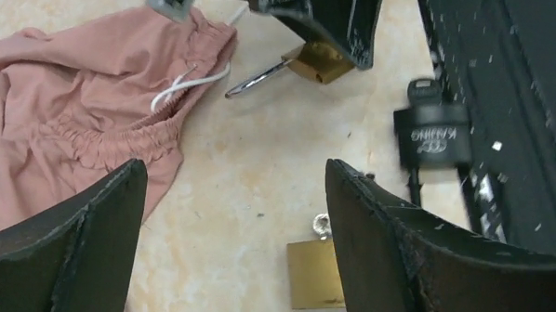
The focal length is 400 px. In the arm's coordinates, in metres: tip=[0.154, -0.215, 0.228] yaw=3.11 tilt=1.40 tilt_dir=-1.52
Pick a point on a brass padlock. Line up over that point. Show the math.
Brass padlock: pixel (314, 279)
Going straight down, the gripper lands at: (350, 261)
Offset right in the picture: about -0.026 m
Offset up in the picture: about -0.014 m
Picture right, in the arm's axes = (cos(yaw), sin(yaw)) = (cos(3.11), sin(3.11)) = (-1.000, 0.032)
Picture up, in the arm's axes = (-sin(yaw), cos(yaw)) = (-0.032, -1.000)
Move = offset right * picture right + offset up * picture up = -0.026 * (-1.000, 0.032) + (-0.014) * (-0.032, -1.000) = (0.026, 0.013) m
Target = tip + move = (0.154, -0.215) + (0.026, 0.013) = (0.180, -0.202) m
Distance to move = sqrt(0.026^2 + 0.013^2) = 0.029 m
Lined up to begin with (within 0.02 m)? 0.029 >= 0.02, so no
